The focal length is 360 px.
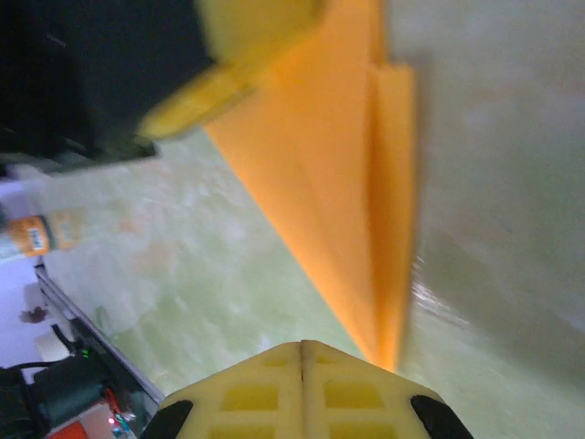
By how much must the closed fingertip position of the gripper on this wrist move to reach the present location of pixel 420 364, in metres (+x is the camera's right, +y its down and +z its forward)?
(0.038, 0.009, 0.019)

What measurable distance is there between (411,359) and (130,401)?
334mm

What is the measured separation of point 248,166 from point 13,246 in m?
0.439

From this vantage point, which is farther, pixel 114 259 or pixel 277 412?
pixel 114 259

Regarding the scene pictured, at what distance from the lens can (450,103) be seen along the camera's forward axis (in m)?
0.087

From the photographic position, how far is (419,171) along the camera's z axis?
9.6 centimetres

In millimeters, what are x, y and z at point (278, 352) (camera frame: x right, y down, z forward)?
(-4, 31, 84)

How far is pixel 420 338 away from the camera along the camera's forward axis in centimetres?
10.9

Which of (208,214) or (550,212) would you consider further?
(208,214)

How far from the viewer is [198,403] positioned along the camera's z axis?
6.3cm

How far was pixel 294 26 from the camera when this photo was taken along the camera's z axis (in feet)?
0.310

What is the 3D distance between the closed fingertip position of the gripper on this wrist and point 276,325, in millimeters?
69

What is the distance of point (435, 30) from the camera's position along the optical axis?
0.085 metres

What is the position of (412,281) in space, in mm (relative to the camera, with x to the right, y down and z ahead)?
(35, 18, 106)

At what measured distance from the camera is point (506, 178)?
8.2 cm

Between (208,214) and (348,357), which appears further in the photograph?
(208,214)

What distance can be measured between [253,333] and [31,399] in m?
0.323

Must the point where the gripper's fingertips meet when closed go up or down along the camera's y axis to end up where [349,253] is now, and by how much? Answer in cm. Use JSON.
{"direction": "up", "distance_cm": 2.5}

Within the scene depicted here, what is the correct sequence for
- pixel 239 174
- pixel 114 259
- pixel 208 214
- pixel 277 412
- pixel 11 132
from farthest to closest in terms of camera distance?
pixel 114 259 > pixel 208 214 > pixel 239 174 > pixel 11 132 > pixel 277 412

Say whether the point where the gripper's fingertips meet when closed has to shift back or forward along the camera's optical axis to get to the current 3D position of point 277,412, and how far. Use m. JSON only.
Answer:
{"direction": "back", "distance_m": 0.033}

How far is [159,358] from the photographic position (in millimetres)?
284

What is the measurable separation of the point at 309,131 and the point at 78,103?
0.066 metres

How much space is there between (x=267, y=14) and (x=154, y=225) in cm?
16.9

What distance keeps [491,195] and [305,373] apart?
60mm

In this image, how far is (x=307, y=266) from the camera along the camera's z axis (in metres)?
0.136

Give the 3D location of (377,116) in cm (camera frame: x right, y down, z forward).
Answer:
(2.3, -2.9, 9.9)

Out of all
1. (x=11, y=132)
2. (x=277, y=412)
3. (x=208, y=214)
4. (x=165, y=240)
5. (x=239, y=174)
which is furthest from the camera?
(x=165, y=240)
